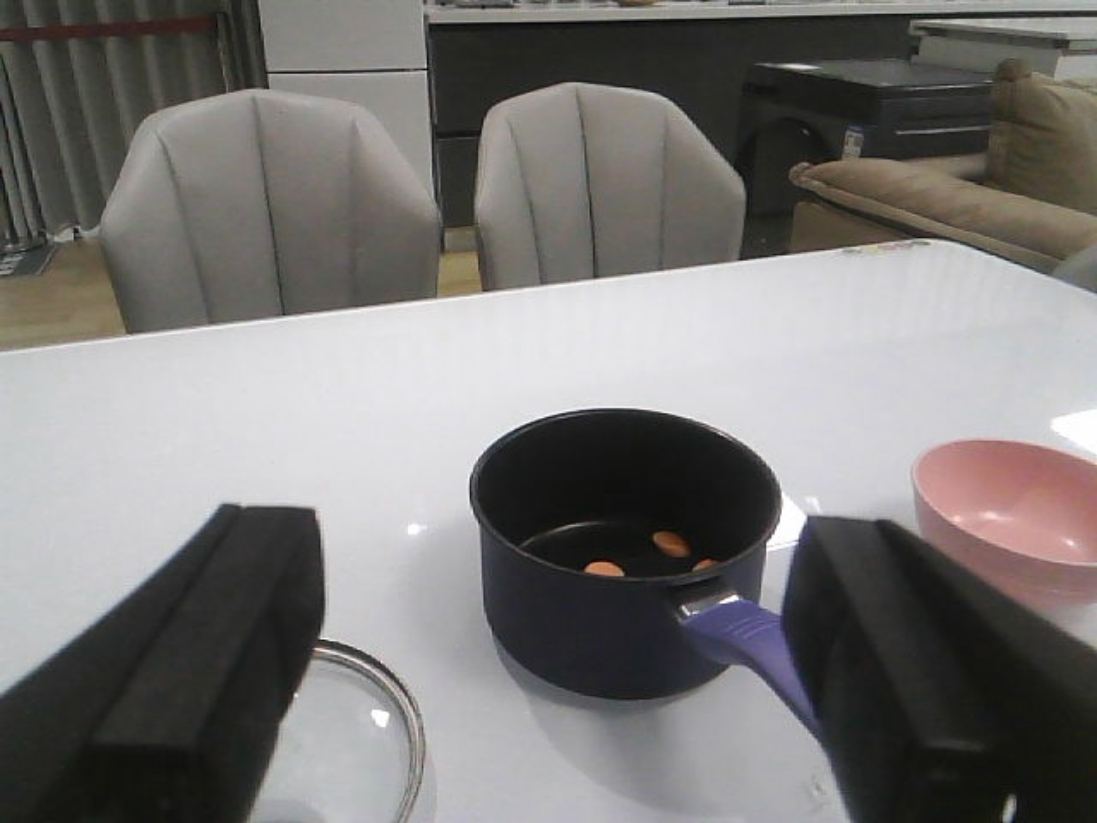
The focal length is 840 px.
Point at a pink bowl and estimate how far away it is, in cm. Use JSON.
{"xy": [1007, 506], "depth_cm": 55.2}
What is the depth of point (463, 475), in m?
0.62
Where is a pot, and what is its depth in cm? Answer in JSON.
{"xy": [573, 489], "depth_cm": 54.4}
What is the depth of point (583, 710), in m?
0.43
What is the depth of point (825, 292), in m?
0.98
